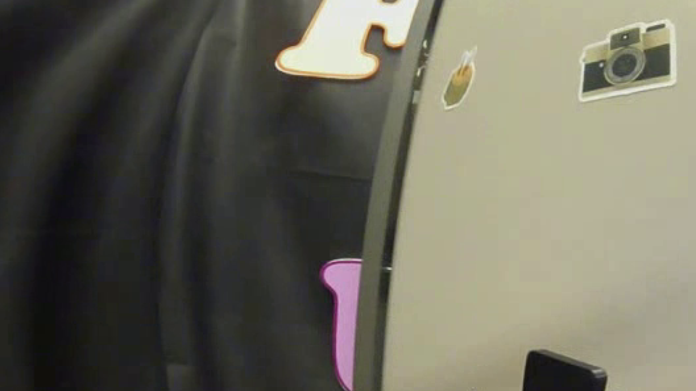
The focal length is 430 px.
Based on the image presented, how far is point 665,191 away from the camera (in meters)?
0.108

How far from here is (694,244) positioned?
0.093 m

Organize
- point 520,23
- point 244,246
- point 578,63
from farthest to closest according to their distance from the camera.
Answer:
point 244,246
point 520,23
point 578,63

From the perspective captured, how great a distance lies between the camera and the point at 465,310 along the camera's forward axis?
19.9 centimetres

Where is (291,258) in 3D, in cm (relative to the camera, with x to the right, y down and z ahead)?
(-8.8, 10.4, 63.6)

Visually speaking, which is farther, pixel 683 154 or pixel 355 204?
pixel 355 204

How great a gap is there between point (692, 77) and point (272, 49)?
0.671 meters

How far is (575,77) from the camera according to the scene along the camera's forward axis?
0.164m

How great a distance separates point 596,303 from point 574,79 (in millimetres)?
113

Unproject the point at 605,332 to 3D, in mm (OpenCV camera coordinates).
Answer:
(86, 52, 116)

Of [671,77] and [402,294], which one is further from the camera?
[402,294]

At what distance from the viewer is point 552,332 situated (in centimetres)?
14.1

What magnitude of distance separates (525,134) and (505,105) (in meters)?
0.031

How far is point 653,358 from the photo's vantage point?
0.095 m

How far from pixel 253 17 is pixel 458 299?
0.695 meters

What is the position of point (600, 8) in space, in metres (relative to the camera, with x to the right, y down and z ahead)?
(0.105, -0.109, 0.157)

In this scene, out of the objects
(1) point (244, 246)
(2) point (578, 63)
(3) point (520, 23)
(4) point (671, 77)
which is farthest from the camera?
(1) point (244, 246)

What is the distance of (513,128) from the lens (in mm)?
197

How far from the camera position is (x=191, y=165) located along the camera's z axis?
654 mm

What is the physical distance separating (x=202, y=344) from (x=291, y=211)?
0.275 m

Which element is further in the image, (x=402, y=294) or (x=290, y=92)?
(x=290, y=92)

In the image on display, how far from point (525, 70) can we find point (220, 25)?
2.171 ft

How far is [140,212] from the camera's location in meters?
0.600
